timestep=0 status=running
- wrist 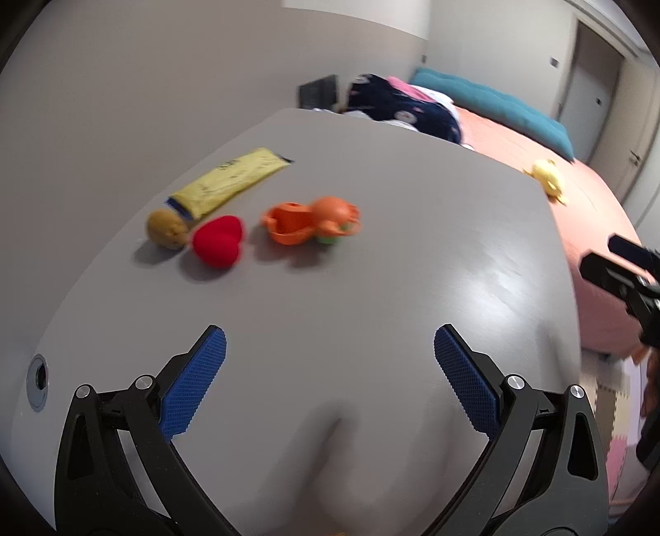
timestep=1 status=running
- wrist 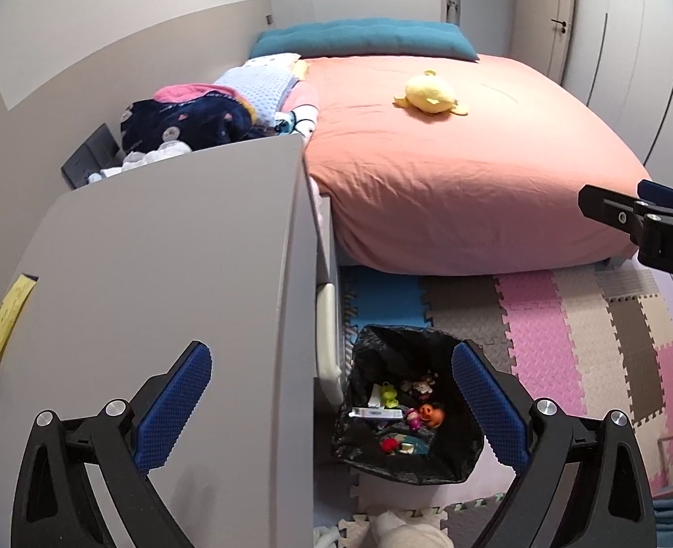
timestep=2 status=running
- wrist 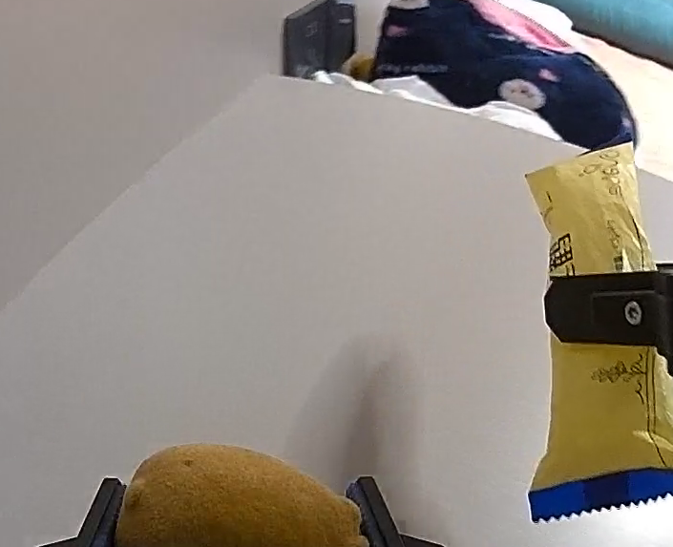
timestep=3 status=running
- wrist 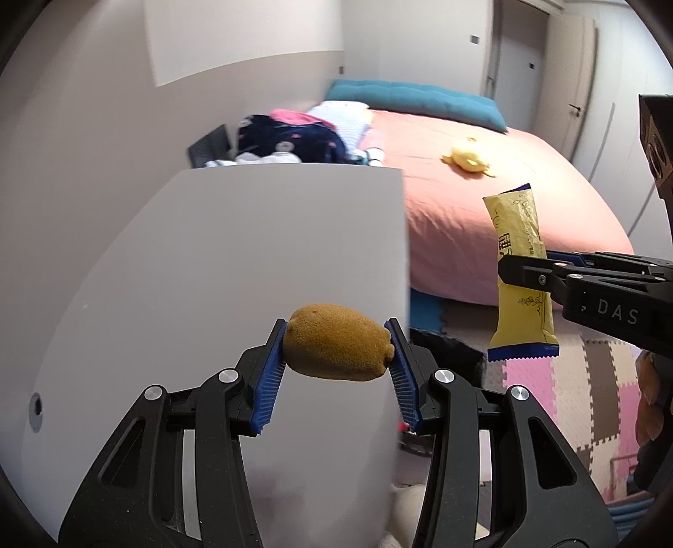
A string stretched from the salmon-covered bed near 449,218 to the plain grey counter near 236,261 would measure 0.753 m.
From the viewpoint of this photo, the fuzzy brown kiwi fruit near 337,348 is 0.095 m away.
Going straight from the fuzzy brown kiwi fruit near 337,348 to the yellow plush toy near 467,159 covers 1.169 m.
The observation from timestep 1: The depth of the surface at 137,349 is 0.188 m.
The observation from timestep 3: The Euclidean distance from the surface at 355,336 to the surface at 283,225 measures 0.269 m.
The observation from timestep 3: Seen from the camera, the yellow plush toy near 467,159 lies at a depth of 0.976 m.
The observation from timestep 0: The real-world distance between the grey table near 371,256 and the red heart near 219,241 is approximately 0.121 m.
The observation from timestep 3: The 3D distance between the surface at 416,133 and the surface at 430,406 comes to 1.543 m.
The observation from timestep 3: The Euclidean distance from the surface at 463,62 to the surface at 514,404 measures 3.244 m.
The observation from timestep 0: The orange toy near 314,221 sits 0.195 m from the camera.
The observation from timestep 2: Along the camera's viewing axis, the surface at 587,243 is 0.172 m out.
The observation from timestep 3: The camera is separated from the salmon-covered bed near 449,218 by 0.832 m.
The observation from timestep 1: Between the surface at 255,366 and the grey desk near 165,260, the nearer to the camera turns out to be the surface at 255,366.
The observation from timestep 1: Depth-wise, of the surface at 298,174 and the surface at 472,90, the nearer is the surface at 298,174.
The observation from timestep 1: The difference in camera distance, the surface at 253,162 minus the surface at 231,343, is 0.120 m.
